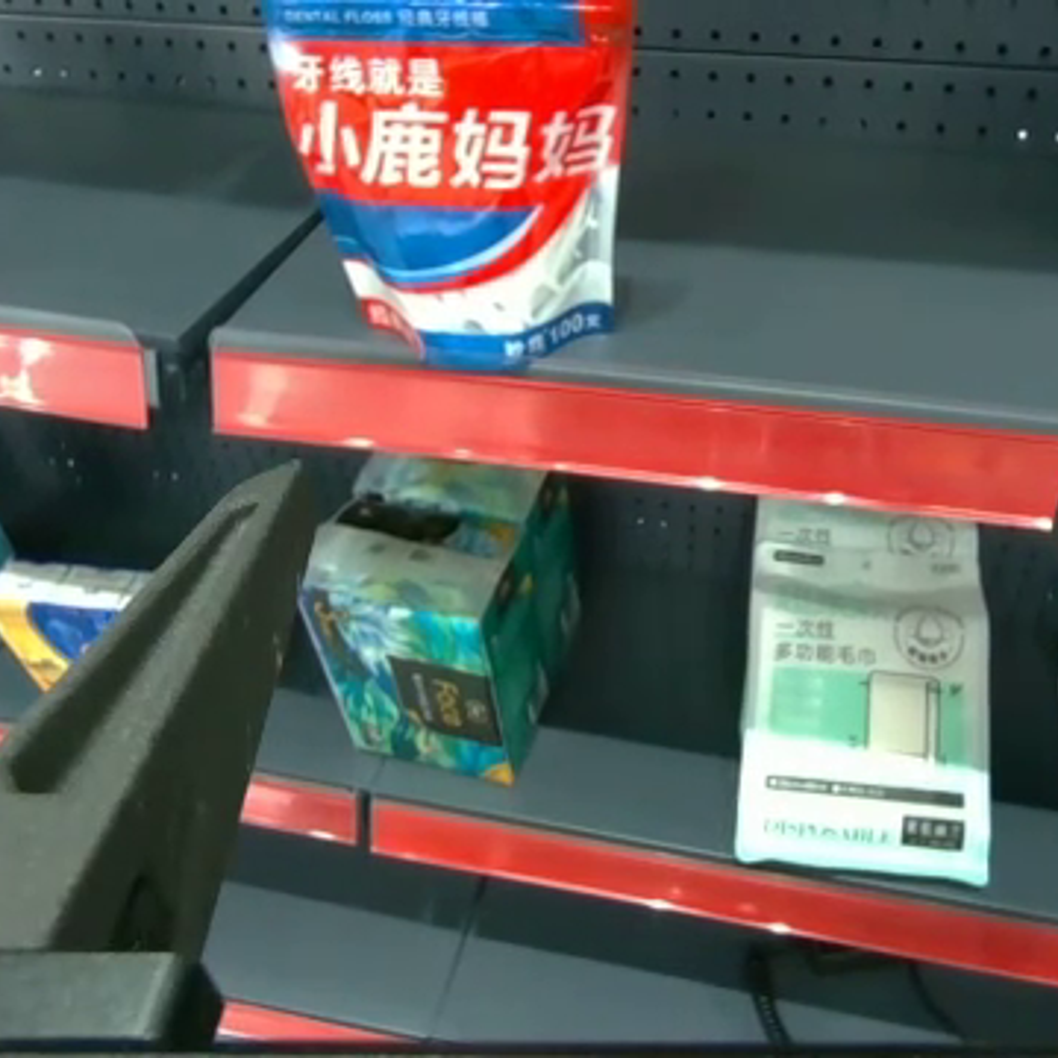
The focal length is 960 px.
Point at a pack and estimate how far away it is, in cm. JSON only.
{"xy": [454, 98], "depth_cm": 38.2}
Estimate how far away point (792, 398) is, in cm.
42.0
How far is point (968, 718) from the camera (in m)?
0.70
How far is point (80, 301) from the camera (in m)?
0.51
